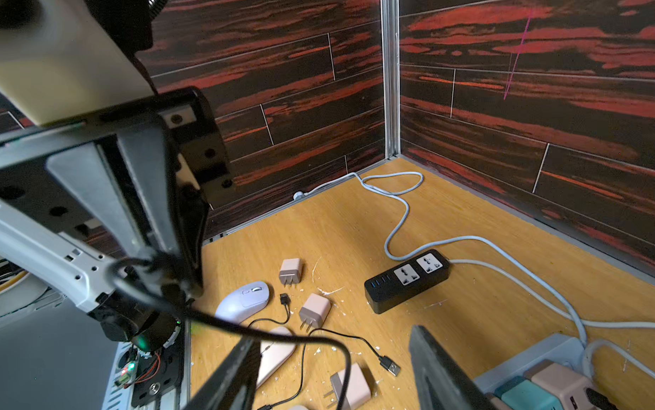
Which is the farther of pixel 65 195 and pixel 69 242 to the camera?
pixel 69 242

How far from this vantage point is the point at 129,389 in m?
0.392

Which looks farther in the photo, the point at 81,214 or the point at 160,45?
the point at 160,45

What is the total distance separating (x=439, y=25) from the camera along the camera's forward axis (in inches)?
21.22

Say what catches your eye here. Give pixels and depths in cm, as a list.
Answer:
- pink charger (559, 387): 24.1 cm

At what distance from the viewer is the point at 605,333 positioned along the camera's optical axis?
1.085 feet

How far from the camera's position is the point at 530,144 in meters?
0.465

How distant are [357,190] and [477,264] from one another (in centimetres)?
36.4

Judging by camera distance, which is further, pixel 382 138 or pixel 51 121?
pixel 382 138

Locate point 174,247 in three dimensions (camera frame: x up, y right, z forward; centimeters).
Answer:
(-1.6, -6.4, 10.0)

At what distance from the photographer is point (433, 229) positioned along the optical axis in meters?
0.539

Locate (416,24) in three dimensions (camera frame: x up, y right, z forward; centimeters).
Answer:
(42.6, 22.6, 59.7)

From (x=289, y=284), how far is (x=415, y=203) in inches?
14.54

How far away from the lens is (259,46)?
0.576 meters

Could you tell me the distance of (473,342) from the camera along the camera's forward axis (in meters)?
0.353

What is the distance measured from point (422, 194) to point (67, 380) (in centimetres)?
81.4

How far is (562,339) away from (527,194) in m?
0.306

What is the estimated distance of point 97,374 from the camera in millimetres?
424
